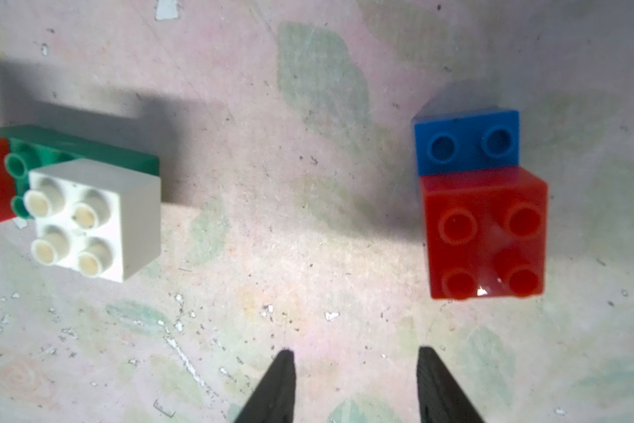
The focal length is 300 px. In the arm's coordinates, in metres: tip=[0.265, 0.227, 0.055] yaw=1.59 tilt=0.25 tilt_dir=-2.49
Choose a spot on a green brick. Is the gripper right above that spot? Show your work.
Green brick: at (42, 147)
Going straight down, the gripper lands at: (362, 278)
Error right in the picture ≈ -0.122 m
Error up in the picture ≈ 0.055 m
Picture right, in the arm's axes = (cos(yaw), sin(yaw)) = (cos(1.59), sin(1.59)) = (-0.019, 1.000)
Picture up, in the arm's axes = (-sin(yaw), cos(yaw)) = (-1.000, -0.019)
Move = error right × picture right + error up × picture up = -0.122 × (-0.019, 1.000) + 0.055 × (-1.000, -0.019) = (-0.053, -0.123) m
New position = tip + move = (0.265, 0.227) + (-0.053, -0.123) = (0.212, 0.104) m
Distance to move = √((-0.053)² + (-0.123)²) = 0.134 m
Lined up (within 0.02 m)? 0.134 ≥ 0.02, so no
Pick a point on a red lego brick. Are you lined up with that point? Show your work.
Red lego brick: at (485, 209)
Going straight down, the gripper lands at: (362, 278)
Error right in the picture ≈ 0.036 m
Error up in the picture ≈ 0.046 m
Picture right, in the arm's axes = (cos(yaw), sin(yaw)) = (cos(1.59), sin(1.59)) = (-0.019, 1.000)
Picture up, in the arm's axes = (-sin(yaw), cos(yaw)) = (-1.000, -0.019)
Move = error right × picture right + error up × picture up = 0.036 × (-0.019, 1.000) + 0.046 × (-1.000, -0.019) = (-0.047, 0.035) m
New position = tip + move = (0.265, 0.227) + (-0.047, 0.035) = (0.218, 0.262) m
Distance to move = √((-0.047)² + 0.035²) = 0.059 m
Lined up (within 0.02 m)? 0.059 ≥ 0.02, so no
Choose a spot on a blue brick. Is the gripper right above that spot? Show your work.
Blue brick: at (460, 141)
Going straight down, the gripper lands at: (362, 278)
Error right in the picture ≈ 0.031 m
Error up in the picture ≈ 0.060 m
Picture right, in the arm's axes = (cos(yaw), sin(yaw)) = (cos(1.59), sin(1.59)) = (-0.019, 1.000)
Picture up, in the arm's axes = (-sin(yaw), cos(yaw)) = (-1.000, -0.019)
Move = error right × picture right + error up × picture up = 0.031 × (-0.019, 1.000) + 0.060 × (-1.000, -0.019) = (-0.061, 0.030) m
New position = tip + move = (0.265, 0.227) + (-0.061, 0.030) = (0.204, 0.257) m
Distance to move = √((-0.061)² + 0.030²) = 0.068 m
Lined up (within 0.02 m)? 0.068 ≥ 0.02, so no
